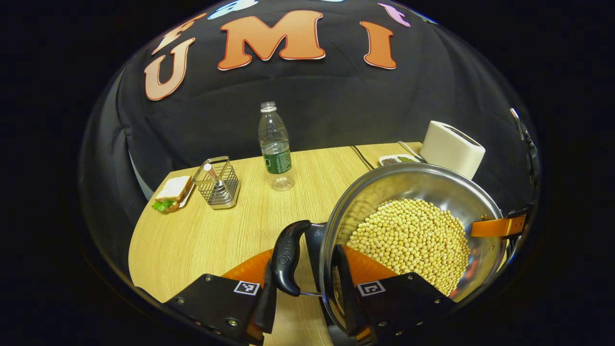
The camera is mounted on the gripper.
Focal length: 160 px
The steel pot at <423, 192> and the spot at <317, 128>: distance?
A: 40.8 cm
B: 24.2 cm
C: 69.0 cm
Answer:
A
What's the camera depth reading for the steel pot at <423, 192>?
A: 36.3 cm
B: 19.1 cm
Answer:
B
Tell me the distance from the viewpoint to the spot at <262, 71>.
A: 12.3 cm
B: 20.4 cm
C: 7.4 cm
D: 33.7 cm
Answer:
D
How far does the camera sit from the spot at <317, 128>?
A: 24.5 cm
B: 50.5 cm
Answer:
B
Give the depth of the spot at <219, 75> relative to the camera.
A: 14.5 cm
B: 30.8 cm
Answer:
B
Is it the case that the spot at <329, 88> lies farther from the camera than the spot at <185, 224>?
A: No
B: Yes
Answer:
B
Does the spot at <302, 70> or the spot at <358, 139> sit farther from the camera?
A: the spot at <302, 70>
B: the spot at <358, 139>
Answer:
B
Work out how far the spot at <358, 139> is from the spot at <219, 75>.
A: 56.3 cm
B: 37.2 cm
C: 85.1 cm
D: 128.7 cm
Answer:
A
